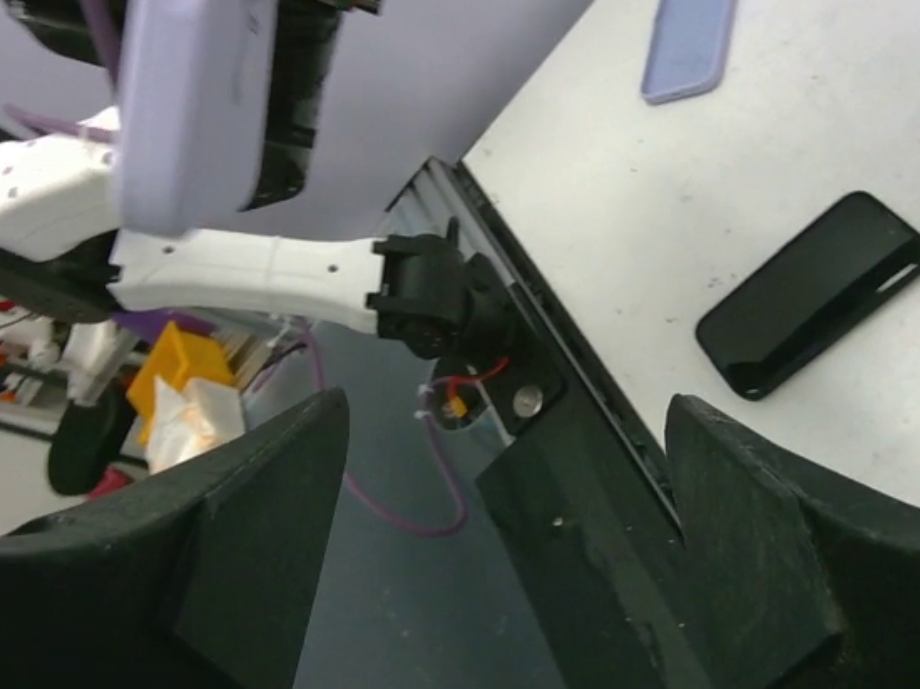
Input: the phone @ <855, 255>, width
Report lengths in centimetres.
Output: I'd say 7.3 cm.
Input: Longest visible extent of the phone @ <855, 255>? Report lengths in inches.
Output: Approximately 5.9 in.
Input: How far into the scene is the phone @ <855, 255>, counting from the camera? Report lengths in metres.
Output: Estimated at 0.421 m.
